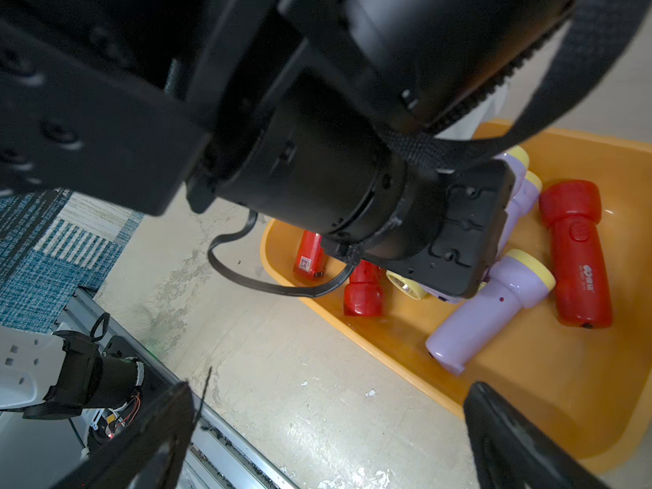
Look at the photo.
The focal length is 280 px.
Range to point (234,336)?

The camera is 40.6 centimetres from point (234,336).

Does point (42,355) sit beyond the 80 centimetres mark from the camera?

No

How far into the scene is point (509,400), counting from the camera?

The camera is 25.3 centimetres from point (509,400).

Which one's nearer, point (90,427) or point (56,236)?

Point (90,427) is nearer.

Depth to point (455,339), please.

Depth: 26.0 centimetres.

What's the camera depth reading for point (0,296)?

It's roughly 54.1 centimetres from the lens.

how far away is point (234,336) from point (42,355)

About 20.6 centimetres, straight-line.

Work out how far point (509,400) is from point (56,236).

About 80.5 centimetres, straight-line.

